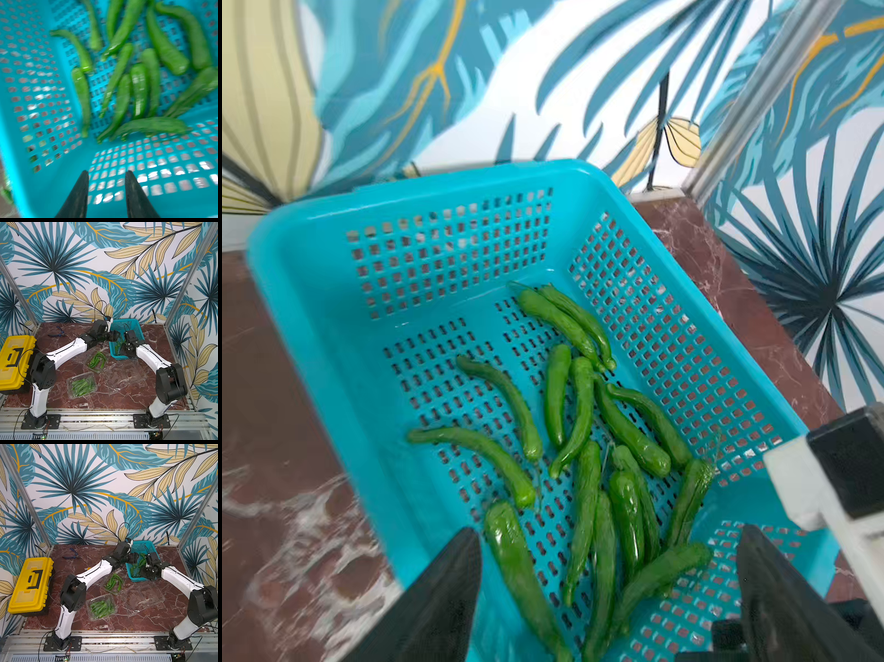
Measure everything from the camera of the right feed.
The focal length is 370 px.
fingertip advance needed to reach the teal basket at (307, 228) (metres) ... 0.16
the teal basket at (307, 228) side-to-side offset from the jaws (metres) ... 0.17 to the left
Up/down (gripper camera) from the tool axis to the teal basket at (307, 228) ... up
